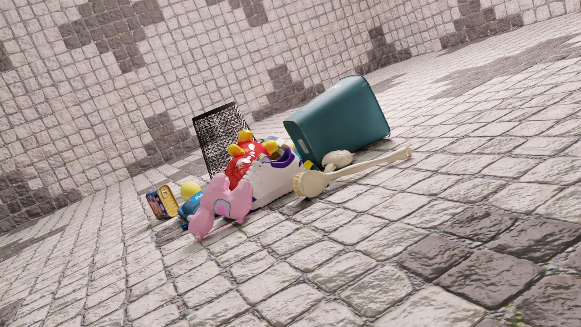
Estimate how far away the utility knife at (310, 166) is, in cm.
103.8
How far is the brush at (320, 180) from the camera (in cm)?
91.4
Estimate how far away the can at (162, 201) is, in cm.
125.9
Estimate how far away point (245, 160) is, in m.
1.097
